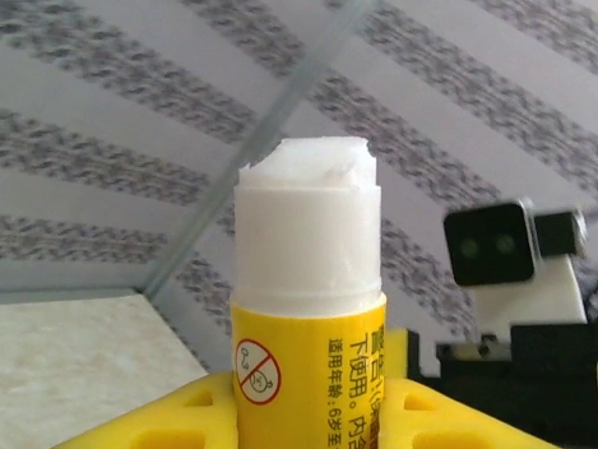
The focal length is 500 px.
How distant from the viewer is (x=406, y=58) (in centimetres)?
78.9

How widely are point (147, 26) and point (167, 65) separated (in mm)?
68

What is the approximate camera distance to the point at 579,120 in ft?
2.231

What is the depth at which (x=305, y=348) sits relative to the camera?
7.2 centimetres

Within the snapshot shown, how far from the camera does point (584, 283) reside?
0.661 meters

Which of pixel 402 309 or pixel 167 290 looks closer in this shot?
pixel 402 309

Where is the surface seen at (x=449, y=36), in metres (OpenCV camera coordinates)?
(0.231, -0.288, 0.763)

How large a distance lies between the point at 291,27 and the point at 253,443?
770mm

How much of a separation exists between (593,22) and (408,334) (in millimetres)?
650

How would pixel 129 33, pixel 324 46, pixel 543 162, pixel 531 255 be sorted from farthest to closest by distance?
pixel 324 46 → pixel 543 162 → pixel 129 33 → pixel 531 255

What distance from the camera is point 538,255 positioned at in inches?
9.50

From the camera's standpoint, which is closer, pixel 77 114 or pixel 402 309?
pixel 77 114

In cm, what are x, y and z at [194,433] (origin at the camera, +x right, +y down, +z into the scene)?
(-1.5, 3.0, 7.2)

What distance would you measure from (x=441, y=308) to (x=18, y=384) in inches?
21.91

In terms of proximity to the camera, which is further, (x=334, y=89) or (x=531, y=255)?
(x=334, y=89)

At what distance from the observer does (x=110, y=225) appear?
770mm

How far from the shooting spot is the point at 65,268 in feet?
2.492

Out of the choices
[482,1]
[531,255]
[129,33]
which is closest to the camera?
[531,255]

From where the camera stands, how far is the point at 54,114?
22.69 inches

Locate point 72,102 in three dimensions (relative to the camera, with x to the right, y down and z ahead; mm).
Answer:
(-264, -142, 583)

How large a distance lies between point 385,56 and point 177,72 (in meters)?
0.337

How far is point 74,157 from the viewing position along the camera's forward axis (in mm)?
638

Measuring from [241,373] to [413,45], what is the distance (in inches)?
31.25
